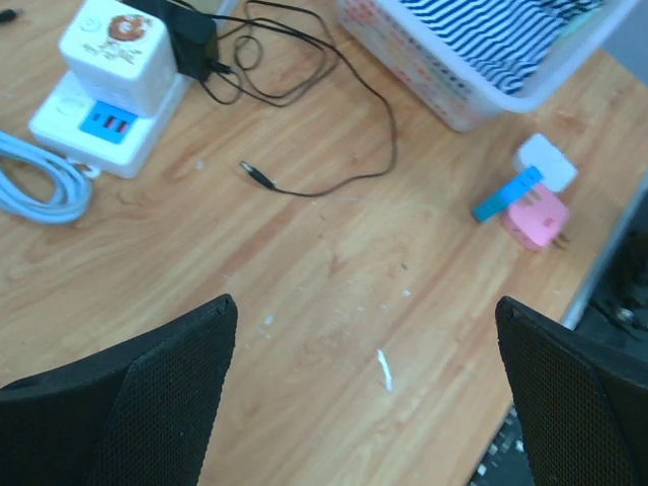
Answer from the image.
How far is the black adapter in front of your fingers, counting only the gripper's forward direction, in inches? 10.8 inches
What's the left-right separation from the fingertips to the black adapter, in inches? left 5.6 inches
